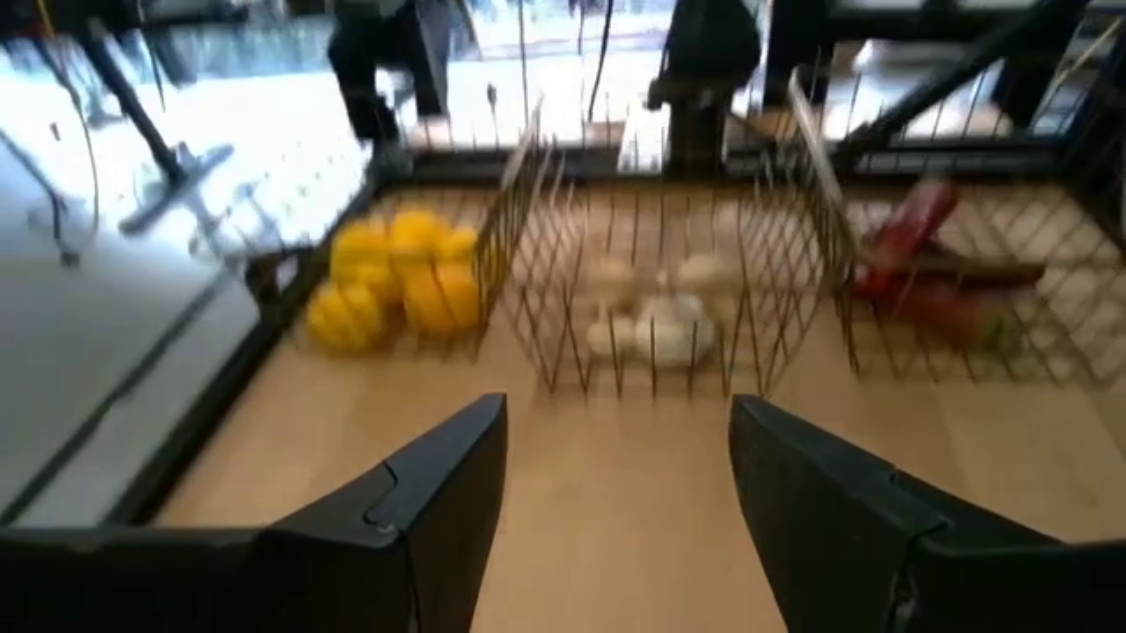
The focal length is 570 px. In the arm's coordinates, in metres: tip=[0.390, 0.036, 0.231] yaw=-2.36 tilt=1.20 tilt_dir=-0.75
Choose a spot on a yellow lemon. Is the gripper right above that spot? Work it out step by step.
Yellow lemon: pixel (440, 289)
Going straight down, the gripper lands: below the image
Offset right in the image: about -0.131 m
Offset up in the image: about 0.284 m
Image right, in the arm's axes = (cos(yaw), sin(yaw)) = (cos(-2.36), sin(-2.36)) = (-0.710, -0.704)
Image up, in the arm's axes = (-sin(yaw), cos(yaw)) = (0.704, -0.710)
Move = offset right * image right + offset up * image up = -0.131 * (-0.710, -0.704) + 0.284 * (0.704, -0.710) = (0.293, -0.109) m
Target = tip + move = (0.390, 0.036) + (0.293, -0.109) = (0.683, -0.073) m
Length of the move = sqrt(0.293^2 + (-0.109)^2) = 0.313 m
Lined up (within 0.02 m)? 0.313 >= 0.02, so no
